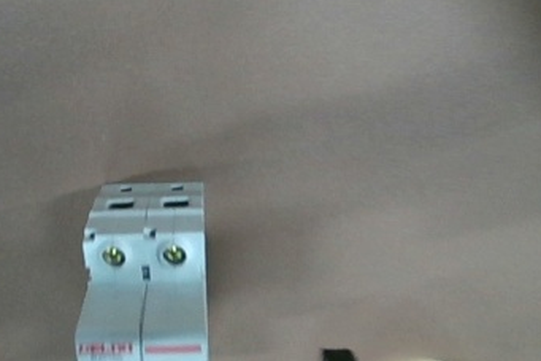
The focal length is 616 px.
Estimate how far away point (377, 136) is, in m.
0.213
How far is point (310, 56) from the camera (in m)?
0.204
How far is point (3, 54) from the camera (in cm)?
20.8
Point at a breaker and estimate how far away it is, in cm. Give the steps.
Position in the image: (148, 330)
Edges: (76, 331), (206, 328)
Apparent size = sqrt((206 - 76)**2 + (331 - 328)**2) = 130 px
Physical size ~ 3.7 cm
Depth = focal length * physical size / apparent size = 616 * 3.7 / 130 = 17.5 cm
